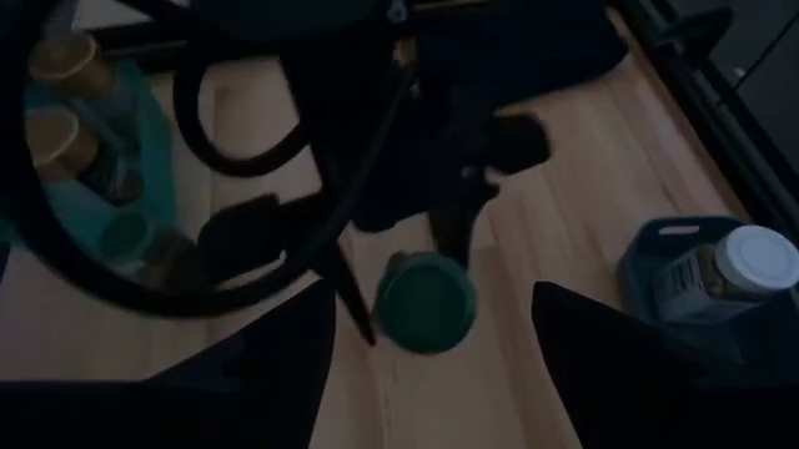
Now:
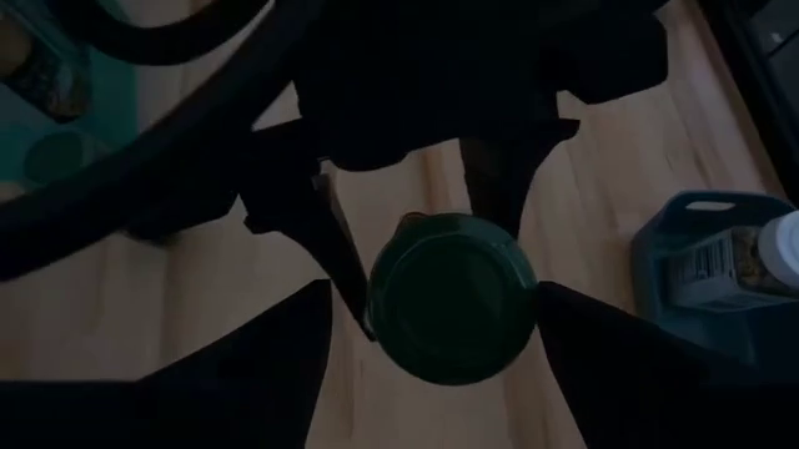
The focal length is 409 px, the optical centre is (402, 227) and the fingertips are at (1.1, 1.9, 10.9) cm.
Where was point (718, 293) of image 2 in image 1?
[695, 305]
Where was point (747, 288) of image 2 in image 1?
[715, 297]
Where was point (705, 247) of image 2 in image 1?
[678, 266]
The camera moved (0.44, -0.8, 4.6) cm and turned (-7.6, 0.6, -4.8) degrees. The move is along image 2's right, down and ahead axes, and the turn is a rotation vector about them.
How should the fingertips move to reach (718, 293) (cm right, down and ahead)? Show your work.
Match in image 1: (695, 305)
Lens distortion: small
With the camera's turn undone = (695, 305) rotated by (7.6, -0.6, 4.8) degrees = (678, 273)
Shift in x = 678 - 718 = -40 px
Pixels from centre = 678 - 402 = 276 px
Depth = (focal length × move right - pixels from centre × move ahead) / shift = (409 × 0.44 - 276 × 4.6) / (-40) = (179.96 - 1269.6) / (-40) = -1089.64 / (-40) = 27.2 cm
Right of the camera ≈ 21.3 cm
Down from the camera ≈ 4.4 cm
Offset = (right, down, depth) - fingertips = (21.3, 4.4, 27.2) - (1.1, 1.9, 10.9) = (20.2, 2.5, 16.3) cm
Between the fingers? no
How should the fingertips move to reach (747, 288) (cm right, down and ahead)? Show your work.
Match in image 1: (715, 297)
Lens distortion: small
With the camera's turn undone = (715, 297) rotated by (7.6, -0.6, 4.8) degrees = (698, 267)
Shift in x = 698 - 747 = -49 px
Pixels from centre = 698 - 402 = 296 px
Depth = (focal length × move right - pixels from centre × move ahead) / shift = (409 × 0.44 - 296 × 4.6) / (-49) = (179.96 - 1361.6) / (-49) = -1181.64 / (-49) = 24.1 cm
Right of the camera ≈ 20.6 cm
Down from the camera ≈ 3.6 cm
Offset = (right, down, depth) - fingertips = (20.6, 3.6, 24.1) - (1.1, 1.9, 10.9) = (19.5, 1.7, 13.2) cm
Between the fingers? no
